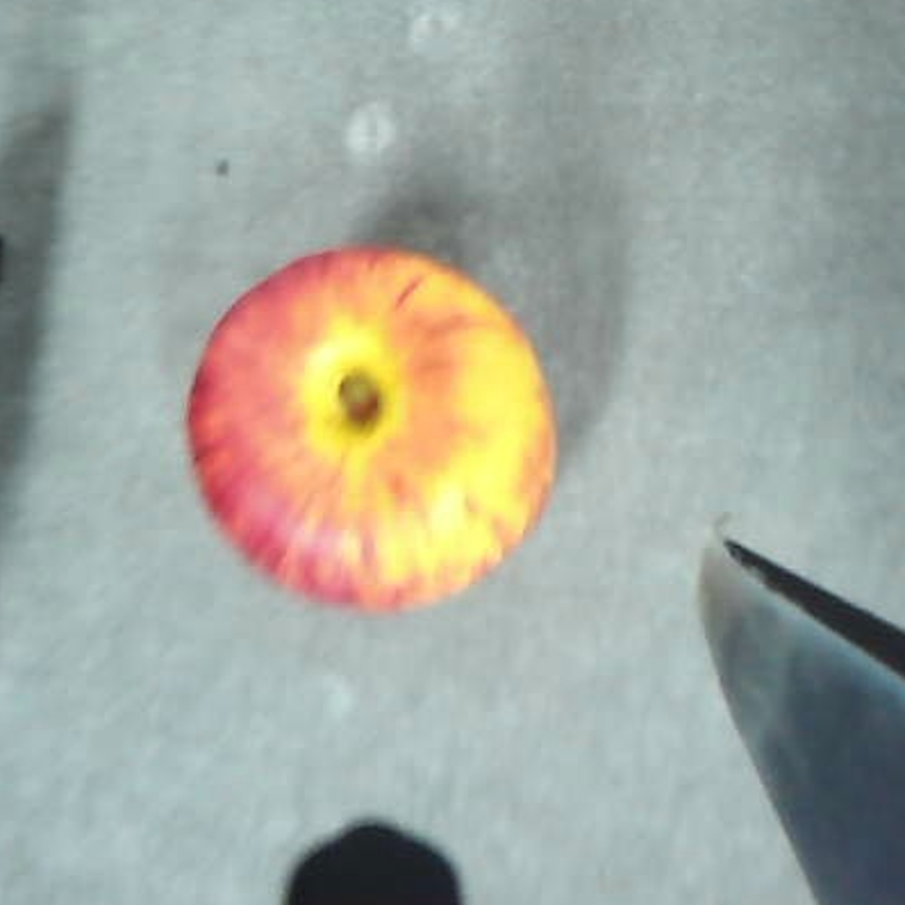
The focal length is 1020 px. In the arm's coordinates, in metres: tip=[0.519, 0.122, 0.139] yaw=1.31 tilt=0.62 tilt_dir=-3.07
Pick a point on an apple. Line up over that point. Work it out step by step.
Apple: at (374, 428)
Spot straight below the gripper: (416, 566)
Error right in the image ≈ -0.006 m
Error up in the image ≈ 0.023 m
Image right, in the arm's axes = (cos(yaw), sin(yaw)) = (cos(1.31), sin(1.31)) = (0.258, 0.966)
Image up, in the arm's axes = (-sin(yaw), cos(yaw)) = (-0.966, 0.258)
Move = error right * image right + error up * image up = -0.006 * (0.258, 0.966) + 0.023 * (-0.966, 0.258) = (-0.024, 0.000) m
New position = tip + move = (0.519, 0.122) + (-0.024, 0.000) = (0.495, 0.122) m
Distance to move = sqrt((-0.024)^2 + 0.000^2) = 0.024 m
Already lined up (within 0.02 m)? 0.024 >= 0.02, so no
